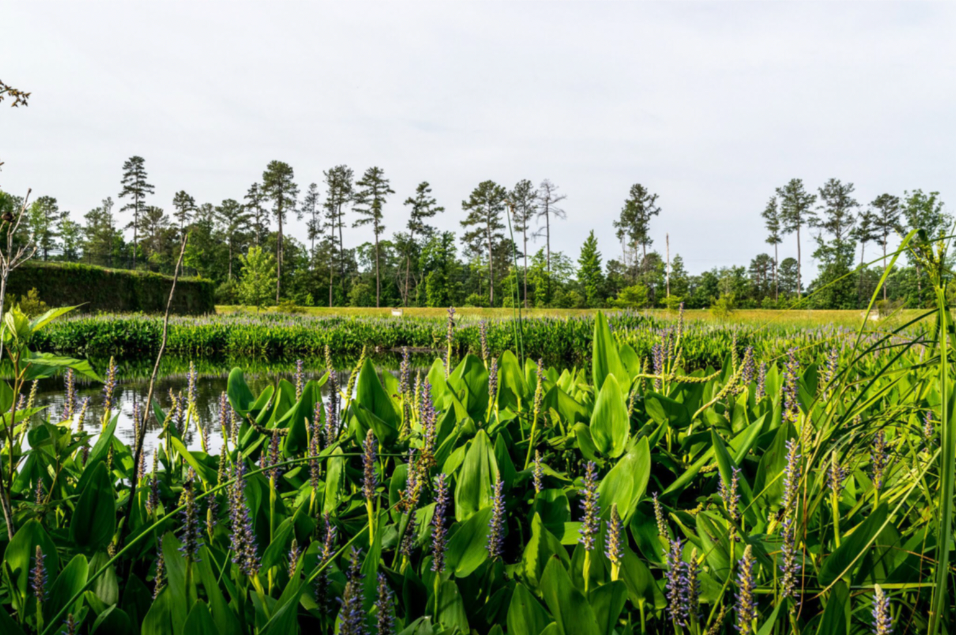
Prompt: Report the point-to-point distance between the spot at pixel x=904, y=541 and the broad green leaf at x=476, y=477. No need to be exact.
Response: 747 mm

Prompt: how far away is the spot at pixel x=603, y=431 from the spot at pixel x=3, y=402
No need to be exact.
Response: 1128 mm

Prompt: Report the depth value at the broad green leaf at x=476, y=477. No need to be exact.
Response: 1157 mm

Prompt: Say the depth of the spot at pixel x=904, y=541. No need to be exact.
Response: 1110 mm

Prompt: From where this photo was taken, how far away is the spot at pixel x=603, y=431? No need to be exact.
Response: 1253 mm

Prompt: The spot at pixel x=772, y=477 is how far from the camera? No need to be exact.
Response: 1175 mm

